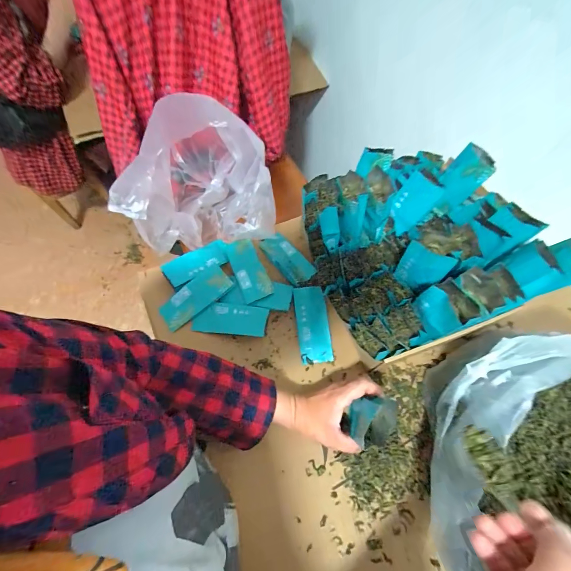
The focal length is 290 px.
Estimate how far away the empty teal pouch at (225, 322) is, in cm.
50.9
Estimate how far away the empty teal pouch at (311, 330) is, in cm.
51.3
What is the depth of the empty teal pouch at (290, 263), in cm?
57.0
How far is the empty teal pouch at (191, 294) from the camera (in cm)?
52.0
